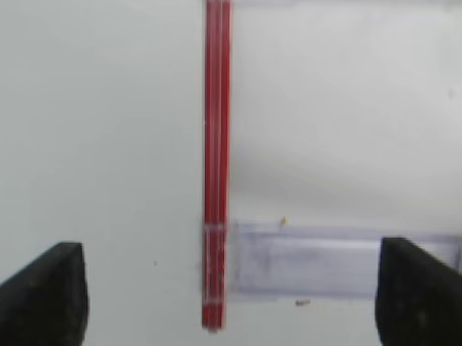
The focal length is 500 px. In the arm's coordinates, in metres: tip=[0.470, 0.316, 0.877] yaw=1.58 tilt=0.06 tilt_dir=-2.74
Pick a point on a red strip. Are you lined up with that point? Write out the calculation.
Red strip: pixel (219, 7)
Where the gripper would land: (234, 143)
Gap right in the picture ~ -0.005 m
Gap up in the picture ~ 0.058 m
Picture right, in the arm's axes = (cos(yaw), sin(yaw)) = (cos(1.58), sin(1.58)) = (-0.009, 1.000)
Picture up, in the arm's axes = (-sin(yaw), cos(yaw)) = (-1.000, -0.009)
Move = gap right * picture right + gap up * picture up = -0.005 * (-0.009, 1.000) + 0.058 * (-1.000, -0.009) = (-0.058, -0.006) m
Target = tip + move = (0.470, 0.316) + (-0.058, -0.006) = (0.412, 0.310) m
Length of the move = sqrt((-0.058)**2 + (-0.006)**2) = 0.058 m
Lined up (within 0.02 m)? 0.058 >= 0.02, so no
